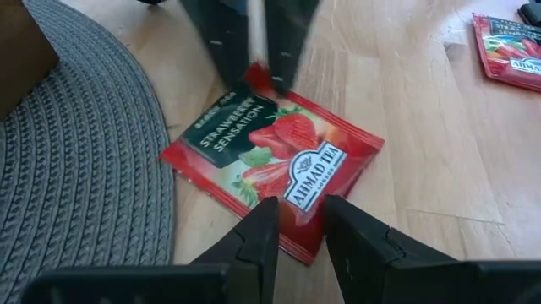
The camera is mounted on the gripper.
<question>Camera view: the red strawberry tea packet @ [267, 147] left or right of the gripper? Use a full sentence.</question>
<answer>Relative to the gripper, the red strawberry tea packet @ [267, 147] is on the left.</answer>
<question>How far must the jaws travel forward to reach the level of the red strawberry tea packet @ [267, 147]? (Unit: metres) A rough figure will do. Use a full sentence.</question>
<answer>In the pointing direction, the distance still to close between the jaws and the red strawberry tea packet @ [267, 147] is 0.03 metres.</answer>
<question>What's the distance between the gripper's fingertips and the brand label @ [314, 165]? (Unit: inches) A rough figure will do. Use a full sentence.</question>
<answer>The straight-line distance between the gripper tips and the brand label @ [314, 165] is 1 inch.</answer>
